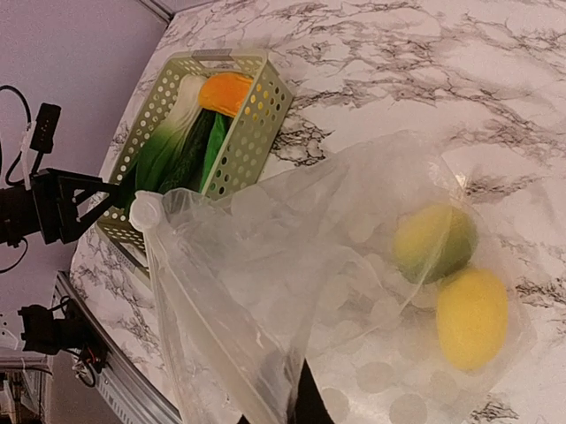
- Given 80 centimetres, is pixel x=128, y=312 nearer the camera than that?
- Yep
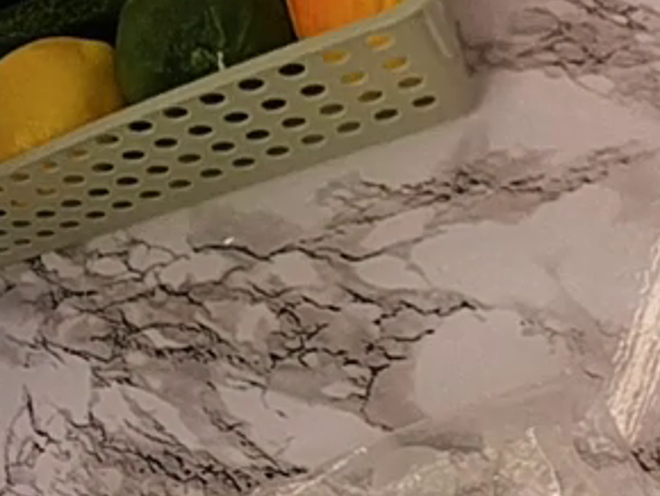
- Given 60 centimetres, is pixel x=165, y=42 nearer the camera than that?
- Yep
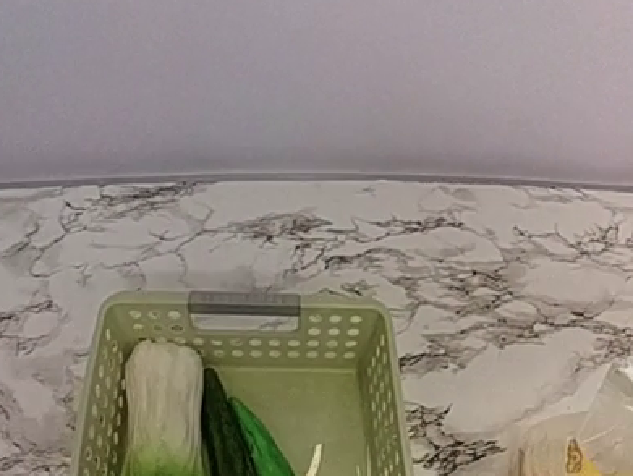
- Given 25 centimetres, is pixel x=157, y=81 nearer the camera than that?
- Nope
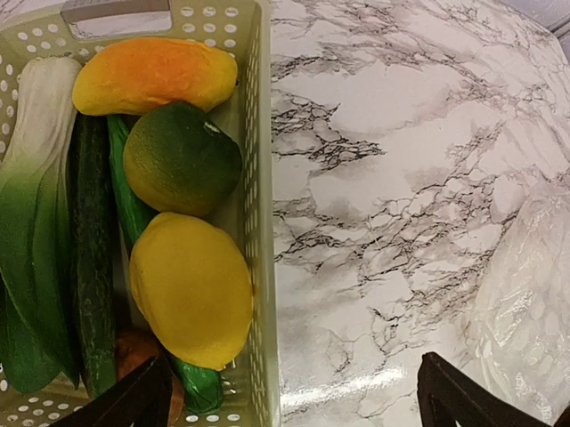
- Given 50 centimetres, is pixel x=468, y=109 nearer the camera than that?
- Yep
